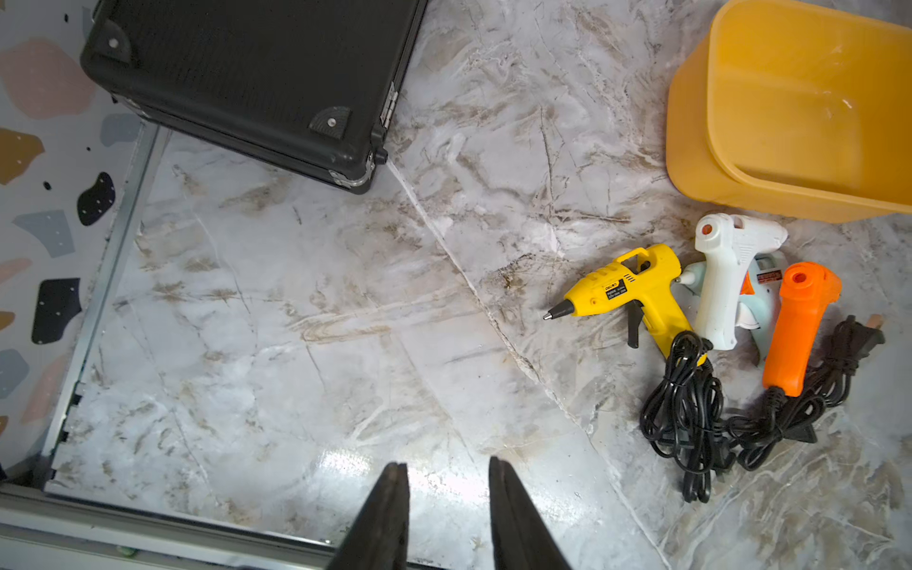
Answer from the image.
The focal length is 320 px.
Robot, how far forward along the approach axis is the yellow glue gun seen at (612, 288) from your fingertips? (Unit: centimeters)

19.4cm

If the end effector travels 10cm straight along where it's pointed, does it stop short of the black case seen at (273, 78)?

yes

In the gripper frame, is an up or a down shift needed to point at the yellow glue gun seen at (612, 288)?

down

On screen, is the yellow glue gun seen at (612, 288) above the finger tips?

yes

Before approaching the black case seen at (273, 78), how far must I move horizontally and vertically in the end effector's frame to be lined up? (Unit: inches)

left 5.2in and up 4.6in

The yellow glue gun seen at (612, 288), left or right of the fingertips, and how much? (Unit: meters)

right 0.144m

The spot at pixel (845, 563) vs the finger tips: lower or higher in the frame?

lower

